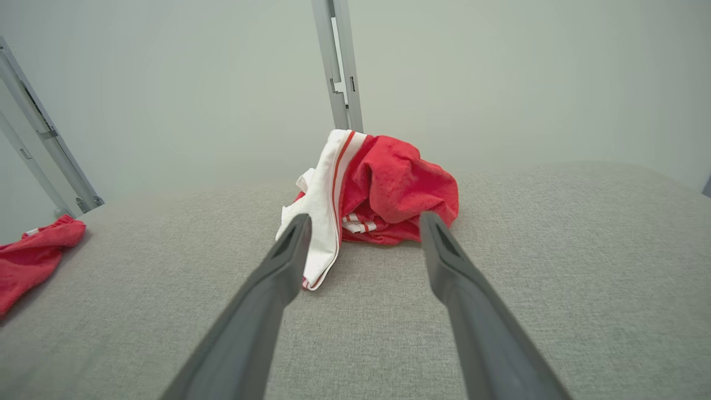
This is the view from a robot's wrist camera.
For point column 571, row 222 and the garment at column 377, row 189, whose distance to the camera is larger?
Point column 571, row 222
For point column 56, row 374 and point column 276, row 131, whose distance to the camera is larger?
Point column 276, row 131
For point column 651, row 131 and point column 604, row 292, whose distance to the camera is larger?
Point column 651, row 131
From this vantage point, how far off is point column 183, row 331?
Approximately 24.0 centimeters
